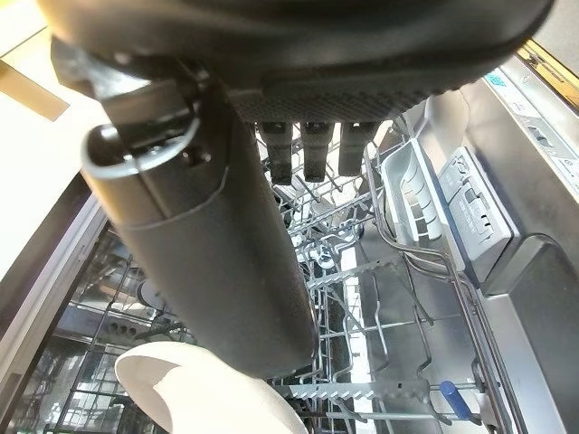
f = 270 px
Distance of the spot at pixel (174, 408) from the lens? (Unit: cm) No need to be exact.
26 centimetres
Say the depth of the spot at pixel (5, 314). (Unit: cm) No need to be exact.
21 centimetres
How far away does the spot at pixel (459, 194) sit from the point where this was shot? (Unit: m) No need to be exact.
0.28 metres
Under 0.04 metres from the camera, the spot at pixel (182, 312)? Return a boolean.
false
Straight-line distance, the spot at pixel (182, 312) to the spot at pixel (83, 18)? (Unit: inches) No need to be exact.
3 inches
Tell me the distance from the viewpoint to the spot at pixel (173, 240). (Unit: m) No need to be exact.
0.06 metres
